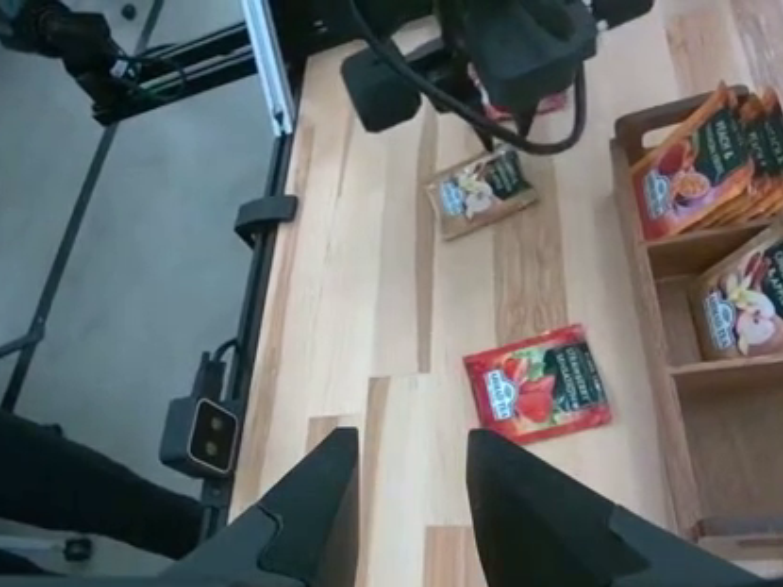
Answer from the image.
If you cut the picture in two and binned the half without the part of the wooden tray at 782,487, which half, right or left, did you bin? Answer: left
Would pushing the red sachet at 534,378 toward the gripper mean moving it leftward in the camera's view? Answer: yes
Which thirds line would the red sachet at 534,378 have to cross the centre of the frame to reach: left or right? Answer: left
